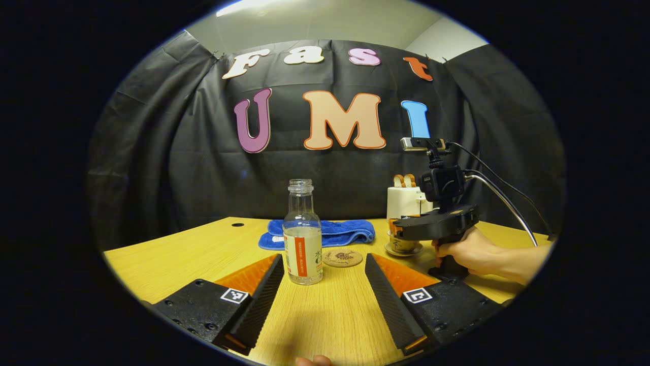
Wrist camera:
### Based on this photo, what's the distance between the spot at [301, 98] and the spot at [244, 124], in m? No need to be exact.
0.30

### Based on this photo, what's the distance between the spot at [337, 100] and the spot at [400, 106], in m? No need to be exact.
0.32

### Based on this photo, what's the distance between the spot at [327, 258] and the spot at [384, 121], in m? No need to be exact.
0.67

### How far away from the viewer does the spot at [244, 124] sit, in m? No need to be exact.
0.64

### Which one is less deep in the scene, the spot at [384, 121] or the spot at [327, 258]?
spot at [327, 258]

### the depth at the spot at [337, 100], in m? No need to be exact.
0.64

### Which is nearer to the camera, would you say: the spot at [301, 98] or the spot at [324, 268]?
spot at [324, 268]

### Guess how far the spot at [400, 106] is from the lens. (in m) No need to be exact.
0.66

